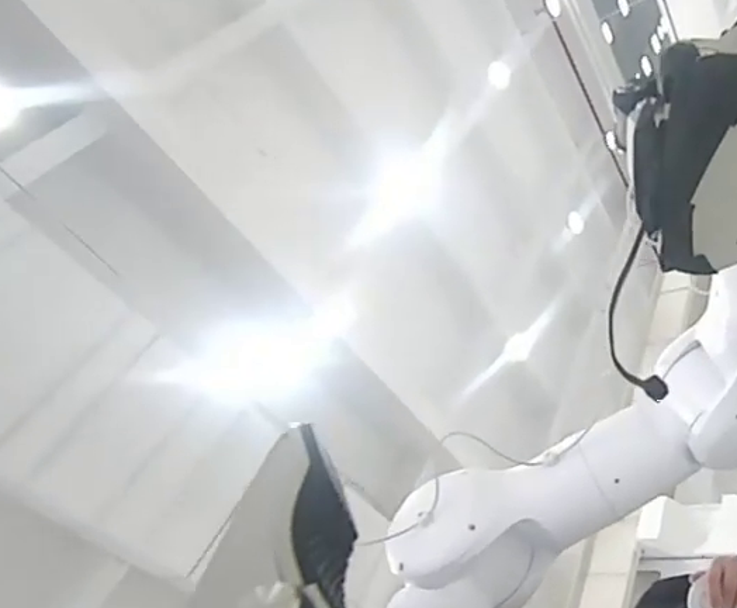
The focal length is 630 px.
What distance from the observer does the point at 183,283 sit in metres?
4.590

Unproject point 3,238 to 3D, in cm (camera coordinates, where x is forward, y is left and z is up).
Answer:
(429.1, 170.2, 27.7)

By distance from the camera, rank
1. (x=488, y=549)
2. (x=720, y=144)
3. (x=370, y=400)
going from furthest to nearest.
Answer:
(x=370, y=400) → (x=488, y=549) → (x=720, y=144)

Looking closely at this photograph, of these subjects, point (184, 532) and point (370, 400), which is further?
point (370, 400)

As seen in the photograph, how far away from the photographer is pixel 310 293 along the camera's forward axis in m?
4.804

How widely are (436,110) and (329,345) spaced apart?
81.27 inches

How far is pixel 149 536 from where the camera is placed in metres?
4.391

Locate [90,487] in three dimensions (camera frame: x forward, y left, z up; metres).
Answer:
(4.313, 1.437, -1.081)

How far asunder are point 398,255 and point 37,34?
7.180 feet

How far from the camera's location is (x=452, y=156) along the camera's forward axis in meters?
5.432

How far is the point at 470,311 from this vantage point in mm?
5401

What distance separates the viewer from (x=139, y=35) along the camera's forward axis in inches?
175.83

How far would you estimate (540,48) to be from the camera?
19.997 feet

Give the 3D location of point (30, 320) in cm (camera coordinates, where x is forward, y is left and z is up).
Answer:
(429.8, 162.8, -14.3)

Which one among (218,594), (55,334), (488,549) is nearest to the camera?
(218,594)

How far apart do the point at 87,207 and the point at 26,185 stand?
255 mm

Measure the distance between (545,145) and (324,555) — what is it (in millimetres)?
6266

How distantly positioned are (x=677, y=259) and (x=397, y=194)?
507.5cm

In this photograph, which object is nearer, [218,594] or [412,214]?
[218,594]

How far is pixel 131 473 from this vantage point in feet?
14.434

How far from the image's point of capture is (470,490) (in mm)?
552

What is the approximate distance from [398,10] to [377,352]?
2596 mm

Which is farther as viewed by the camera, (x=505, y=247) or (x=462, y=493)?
(x=505, y=247)
